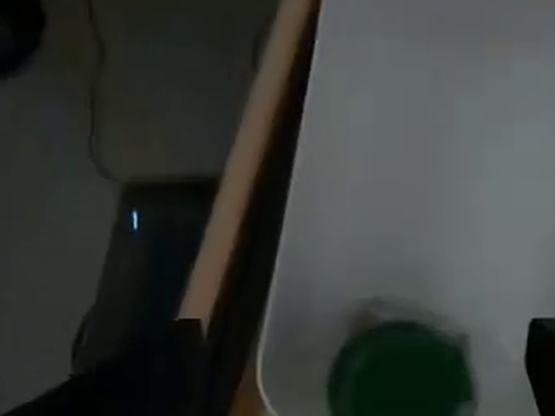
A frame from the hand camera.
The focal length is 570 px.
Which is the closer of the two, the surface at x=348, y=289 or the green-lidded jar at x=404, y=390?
The green-lidded jar at x=404, y=390.
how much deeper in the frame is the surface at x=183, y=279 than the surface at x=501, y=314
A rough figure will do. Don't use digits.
Forty-two centimetres.
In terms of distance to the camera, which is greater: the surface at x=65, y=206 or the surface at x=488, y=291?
The surface at x=65, y=206.
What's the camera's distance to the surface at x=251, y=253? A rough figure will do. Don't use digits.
Twenty-nine centimetres.
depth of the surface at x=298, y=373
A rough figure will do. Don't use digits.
Twenty-one centimetres.
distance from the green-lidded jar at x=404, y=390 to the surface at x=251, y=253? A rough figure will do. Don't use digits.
Fourteen centimetres.
